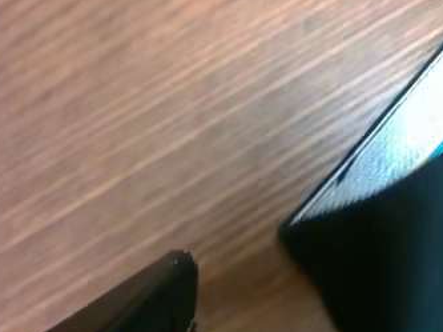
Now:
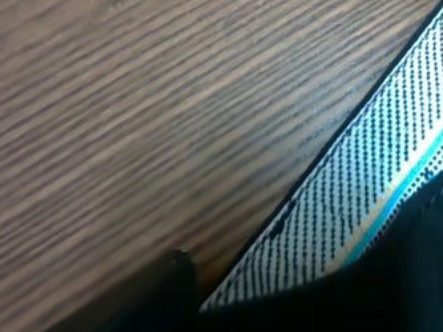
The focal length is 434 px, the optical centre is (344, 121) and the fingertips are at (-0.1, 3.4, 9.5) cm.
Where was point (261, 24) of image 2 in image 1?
[332, 26]
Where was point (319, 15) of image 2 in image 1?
[376, 20]
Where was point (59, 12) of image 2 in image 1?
[183, 15]
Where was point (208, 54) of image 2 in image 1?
[292, 47]
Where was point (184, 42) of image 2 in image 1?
[275, 37]
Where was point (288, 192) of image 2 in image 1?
[346, 154]
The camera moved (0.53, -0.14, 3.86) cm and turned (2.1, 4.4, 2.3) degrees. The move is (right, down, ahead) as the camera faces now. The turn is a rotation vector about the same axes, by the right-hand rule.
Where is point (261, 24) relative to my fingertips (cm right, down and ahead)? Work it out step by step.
Match in image 1: (332, 26)
Lens distortion: small
Without the rotation = (332, 26) rotated by (-2.1, -4.4, -2.3) degrees = (295, 43)
Parallax in x = 295 − 261 = 34 px
Pixels from centre = 295 − 344 = -49 px
Depth = (focal length × move right − pixels from centre × move ahead) / parallax = (434 × 0.53 − (-49) × 3.86) / 34 = (230.02 − (-189.14)) / 34 = 419.16 / 34 = 12.3 cm
Right of the camera = (x − centre x) × depth / focal length = (261 − 344) × 12.3 / 434 = -2.4 cm
Down from the camera = (y − centre y) × depth / focal length = (24 − 121) × 12.3 / 434 = -2.7 cm
From the fingertips = (right, down, depth) − fingertips = (-2.4, -2.7, 12.3) − (-0.1, 3.4, 9.5) = (-2.3, -6.1, 2.8) cm
If I closed now, would that point be between the fingertips? no
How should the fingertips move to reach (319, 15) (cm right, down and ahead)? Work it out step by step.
Match in image 1: (376, 20)
Lens distortion: small
Without the rotation = (376, 20) rotated by (-2.1, -4.4, -2.3) degrees = (339, 36)
Parallax in y = 36 − 15 = 21 px
Pixels from centre = 36 − 121 = -85 px
Depth = (focal length × move down − pixels from centre × move ahead) / parallax = (434 × (-0.14) − (-85) × 3.86) / 21 = (-60.76 − (-328.1)) / 21 = 267.34 / 21 = 12.7 cm
Right of the camera = (x − centre x) × depth / focal length = (319 − 344) × 12.7 / 434 = -0.7 cm
Down from the camera = (y − centre y) × depth / focal length = (15 − 121) × 12.7 / 434 = -3.1 cm
From the fingertips = (right, down, depth) − fingertips = (-0.7, -3.1, 12.7) − (-0.1, 3.4, 9.5) = (-0.6, -6.5, 3.2) cm
If I closed now, would that point be between the fingertips? no
